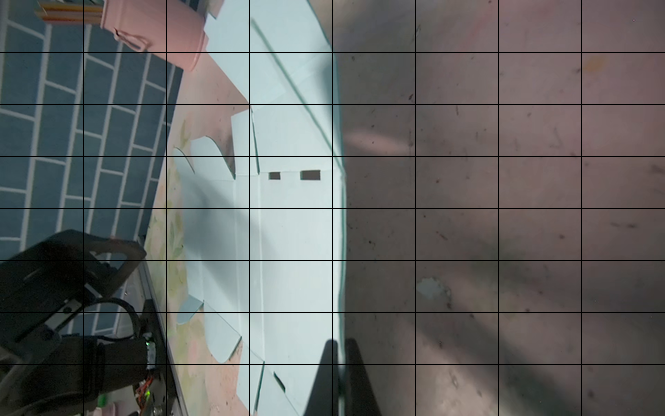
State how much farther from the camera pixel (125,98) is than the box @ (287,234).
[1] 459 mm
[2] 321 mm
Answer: [2]
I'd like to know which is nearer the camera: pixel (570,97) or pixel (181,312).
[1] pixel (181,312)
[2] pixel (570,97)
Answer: [2]
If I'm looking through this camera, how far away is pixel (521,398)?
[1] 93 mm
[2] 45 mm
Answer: [1]
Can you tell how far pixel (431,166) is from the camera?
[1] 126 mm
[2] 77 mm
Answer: [1]
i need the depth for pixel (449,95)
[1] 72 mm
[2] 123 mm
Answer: [2]
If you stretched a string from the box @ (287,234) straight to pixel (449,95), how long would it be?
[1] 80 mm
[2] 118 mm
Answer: [2]
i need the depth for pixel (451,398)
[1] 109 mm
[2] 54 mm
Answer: [1]
